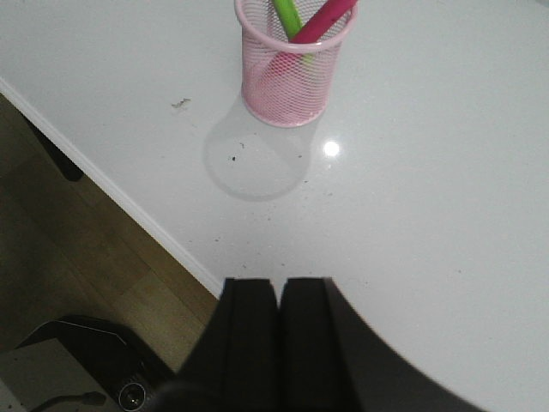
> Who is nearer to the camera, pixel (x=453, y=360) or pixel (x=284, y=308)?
pixel (x=284, y=308)
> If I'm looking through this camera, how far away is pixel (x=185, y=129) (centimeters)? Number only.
37.2
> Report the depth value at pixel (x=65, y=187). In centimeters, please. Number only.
124.4
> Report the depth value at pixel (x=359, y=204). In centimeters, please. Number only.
35.0
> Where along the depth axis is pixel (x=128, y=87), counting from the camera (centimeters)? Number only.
38.7
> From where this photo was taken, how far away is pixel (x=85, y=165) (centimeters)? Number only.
35.1
